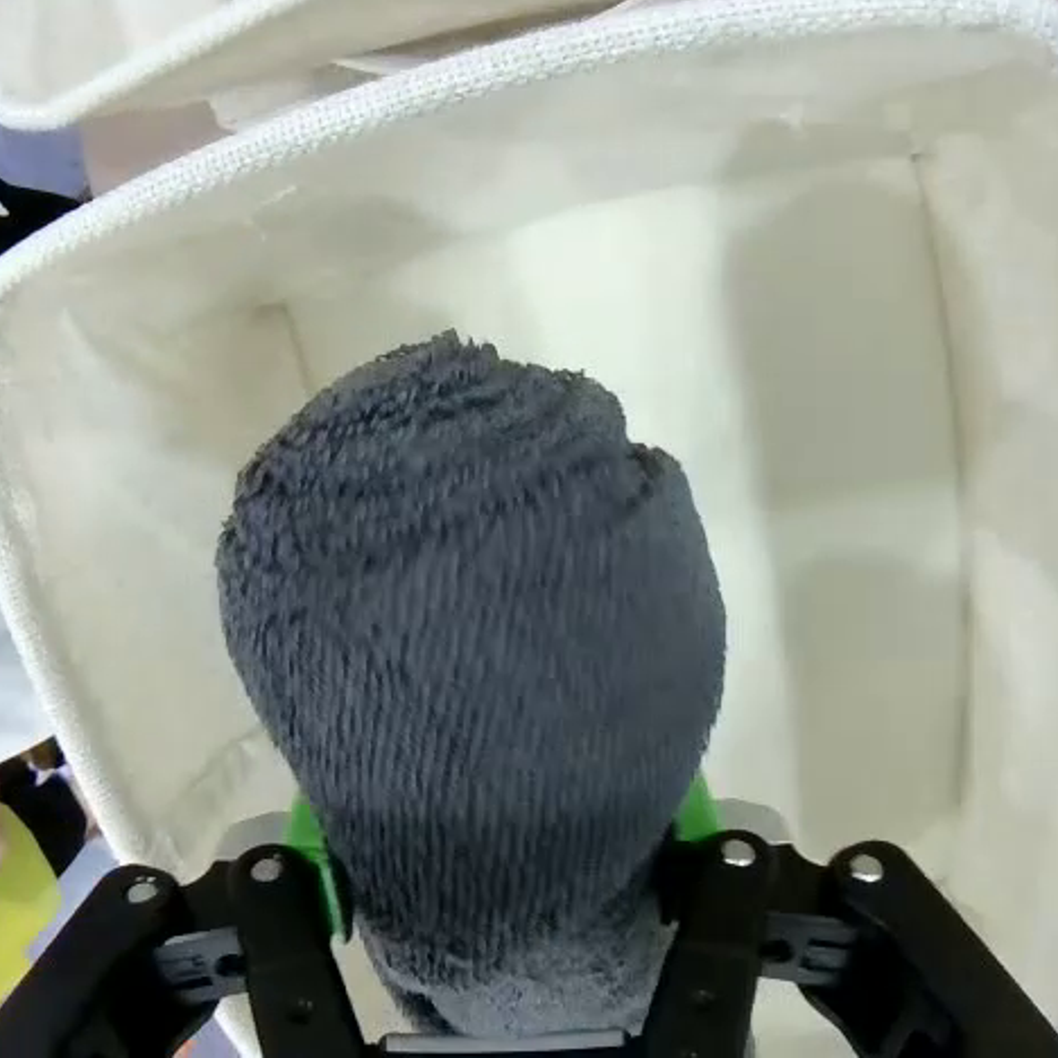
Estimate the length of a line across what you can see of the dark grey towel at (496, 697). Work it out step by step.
Physical size ~ 6.4 cm
Edges: (300, 788), (721, 594)
Size in pixels = sqrt((721 - 300)**2 + (788 - 594)**2) = 464 px
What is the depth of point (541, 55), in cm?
9.3
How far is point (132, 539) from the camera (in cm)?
18.3
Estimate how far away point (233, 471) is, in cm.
21.2
